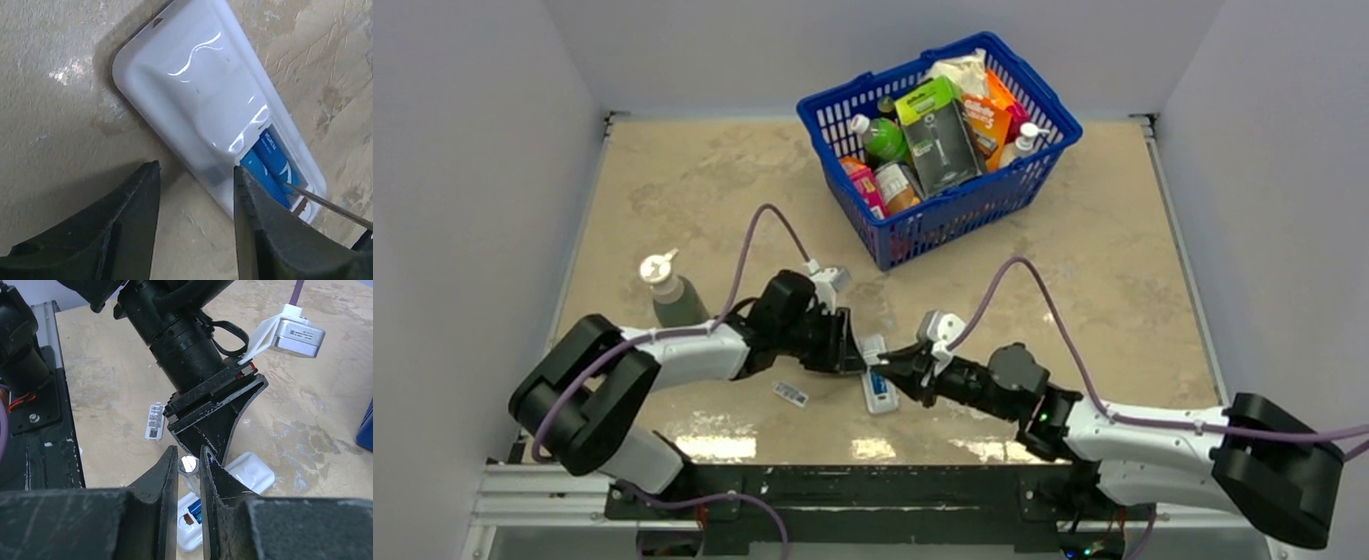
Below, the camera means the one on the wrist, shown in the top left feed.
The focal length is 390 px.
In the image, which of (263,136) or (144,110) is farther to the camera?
(263,136)

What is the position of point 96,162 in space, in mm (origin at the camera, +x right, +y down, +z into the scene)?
(-32, 8, 142)

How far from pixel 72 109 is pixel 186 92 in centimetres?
3.8

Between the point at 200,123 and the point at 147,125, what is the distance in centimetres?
2.2

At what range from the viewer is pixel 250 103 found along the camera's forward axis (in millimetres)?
144

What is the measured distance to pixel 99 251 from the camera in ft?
0.252

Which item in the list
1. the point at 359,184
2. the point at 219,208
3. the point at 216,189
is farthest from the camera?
the point at 359,184

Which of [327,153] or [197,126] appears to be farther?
[327,153]

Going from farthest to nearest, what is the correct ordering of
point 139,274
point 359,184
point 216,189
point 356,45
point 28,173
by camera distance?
1. point 359,184
2. point 356,45
3. point 216,189
4. point 28,173
5. point 139,274

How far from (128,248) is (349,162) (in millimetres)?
183

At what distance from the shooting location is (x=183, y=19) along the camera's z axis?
12.5 centimetres

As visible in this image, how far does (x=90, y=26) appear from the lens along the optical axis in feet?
0.415

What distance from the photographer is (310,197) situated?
178 mm

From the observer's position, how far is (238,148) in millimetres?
147

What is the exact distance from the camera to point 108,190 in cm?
14.8

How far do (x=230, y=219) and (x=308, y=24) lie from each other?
0.332ft

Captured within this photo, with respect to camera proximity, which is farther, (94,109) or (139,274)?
(94,109)

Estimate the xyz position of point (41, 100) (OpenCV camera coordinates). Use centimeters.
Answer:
(-4.5, -1.2, 12.5)

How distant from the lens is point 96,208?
0.102 m

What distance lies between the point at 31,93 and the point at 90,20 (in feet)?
0.097

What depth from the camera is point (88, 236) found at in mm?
85

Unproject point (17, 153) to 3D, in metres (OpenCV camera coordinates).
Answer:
(-0.052, 0.004, 0.126)

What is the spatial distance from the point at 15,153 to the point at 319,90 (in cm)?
14.7
